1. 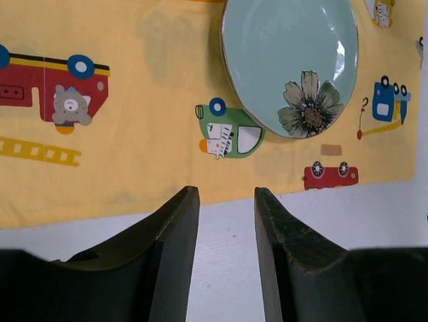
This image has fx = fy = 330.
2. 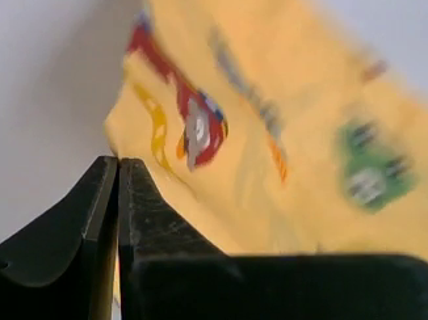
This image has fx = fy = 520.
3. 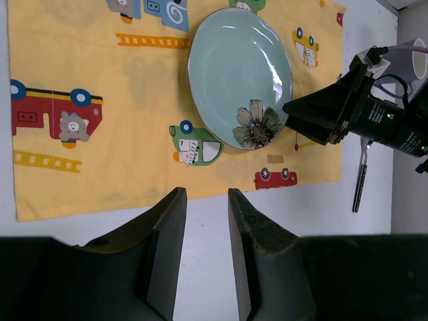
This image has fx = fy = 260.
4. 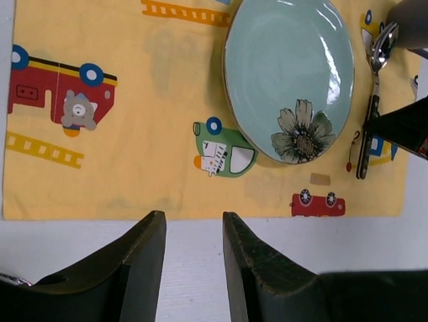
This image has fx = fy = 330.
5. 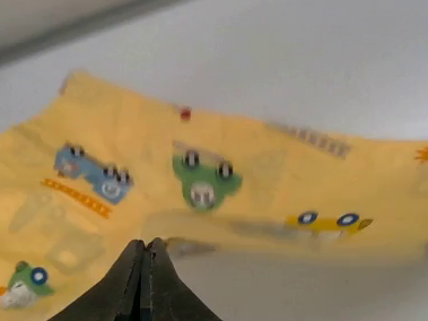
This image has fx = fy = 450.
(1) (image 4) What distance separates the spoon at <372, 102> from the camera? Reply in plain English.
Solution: It's 46.7 cm away.
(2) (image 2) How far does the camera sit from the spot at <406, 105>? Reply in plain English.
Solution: 48.3 cm or so.
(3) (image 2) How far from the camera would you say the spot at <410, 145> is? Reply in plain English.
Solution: Around 48.2 cm.
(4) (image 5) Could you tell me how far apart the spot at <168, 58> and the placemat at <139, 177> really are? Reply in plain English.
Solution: They're about 16.0 cm apart.
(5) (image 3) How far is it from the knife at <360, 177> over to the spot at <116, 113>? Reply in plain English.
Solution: roughly 56.5 cm
